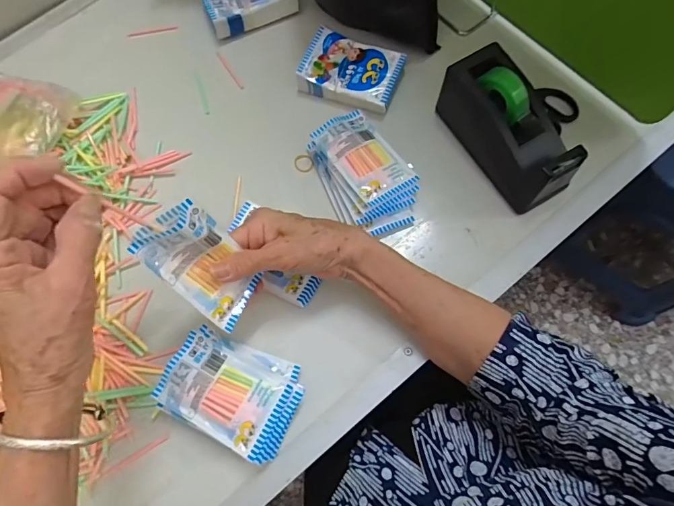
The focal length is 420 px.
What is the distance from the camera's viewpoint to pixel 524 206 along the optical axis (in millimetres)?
407

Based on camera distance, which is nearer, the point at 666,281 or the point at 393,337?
the point at 393,337

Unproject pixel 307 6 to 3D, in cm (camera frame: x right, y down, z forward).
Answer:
(-3.6, -30.3, 51.2)

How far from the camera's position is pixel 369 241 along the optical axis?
0.349m

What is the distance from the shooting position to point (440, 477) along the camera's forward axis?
0.361 metres

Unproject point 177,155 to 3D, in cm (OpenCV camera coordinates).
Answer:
(-17.8, -10.9, 46.5)

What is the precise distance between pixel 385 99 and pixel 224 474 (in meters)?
0.398

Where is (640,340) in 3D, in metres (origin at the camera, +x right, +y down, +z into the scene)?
(0.723, 0.209, 0.993)

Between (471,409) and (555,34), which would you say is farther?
(555,34)

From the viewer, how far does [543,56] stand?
0.449 meters

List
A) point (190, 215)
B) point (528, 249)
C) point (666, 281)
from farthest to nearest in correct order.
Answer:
point (666, 281) → point (528, 249) → point (190, 215)

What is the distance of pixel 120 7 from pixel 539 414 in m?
0.653

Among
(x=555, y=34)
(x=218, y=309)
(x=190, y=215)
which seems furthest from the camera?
(x=555, y=34)

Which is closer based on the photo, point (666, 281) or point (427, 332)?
point (427, 332)

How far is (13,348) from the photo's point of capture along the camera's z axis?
214mm

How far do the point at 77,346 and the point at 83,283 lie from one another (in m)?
0.036

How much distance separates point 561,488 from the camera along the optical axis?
283 mm

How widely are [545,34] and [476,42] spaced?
41.5 cm

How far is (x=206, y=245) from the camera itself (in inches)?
12.23

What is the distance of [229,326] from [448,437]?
0.233m

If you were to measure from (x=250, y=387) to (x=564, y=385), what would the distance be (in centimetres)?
24.6

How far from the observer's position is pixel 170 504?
0.363 meters

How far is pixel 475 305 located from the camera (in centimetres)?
34.4
